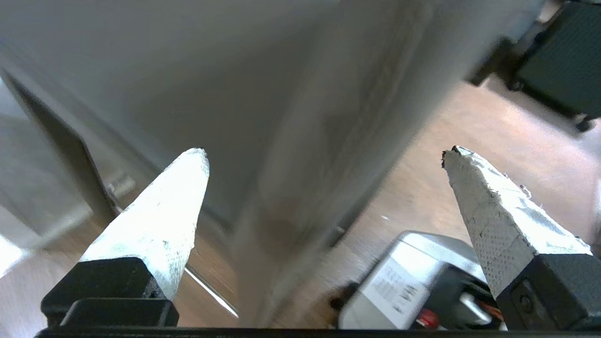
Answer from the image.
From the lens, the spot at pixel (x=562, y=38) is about 128.3 centimetres away.
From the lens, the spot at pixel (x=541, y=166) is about 127.1 centimetres away.
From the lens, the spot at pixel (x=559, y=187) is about 123.2 centimetres away.
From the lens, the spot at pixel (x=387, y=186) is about 106.6 centimetres away.
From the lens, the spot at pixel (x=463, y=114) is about 134.9 centimetres away.
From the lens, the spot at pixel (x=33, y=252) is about 68.7 centimetres away.
